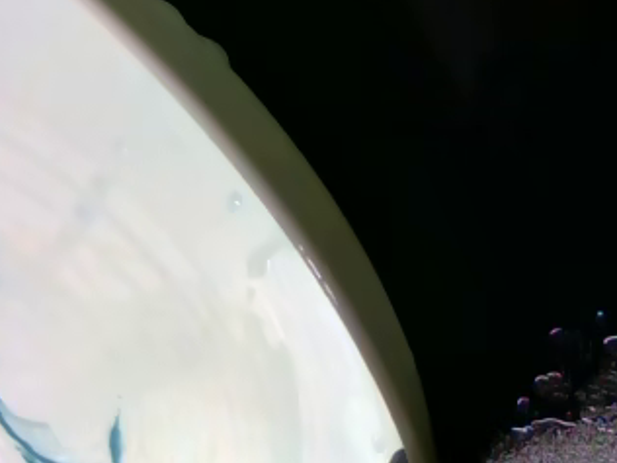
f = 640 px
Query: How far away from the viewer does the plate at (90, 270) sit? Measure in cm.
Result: About 12.4 cm.
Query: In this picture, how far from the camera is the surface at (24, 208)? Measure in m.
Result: About 0.124 m.
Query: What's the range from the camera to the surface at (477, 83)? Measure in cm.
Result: About 7.5 cm.
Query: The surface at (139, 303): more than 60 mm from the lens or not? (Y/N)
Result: Y.
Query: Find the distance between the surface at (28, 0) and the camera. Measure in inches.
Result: About 4.1 in.
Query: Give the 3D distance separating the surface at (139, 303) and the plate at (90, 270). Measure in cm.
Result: About 1.1 cm.
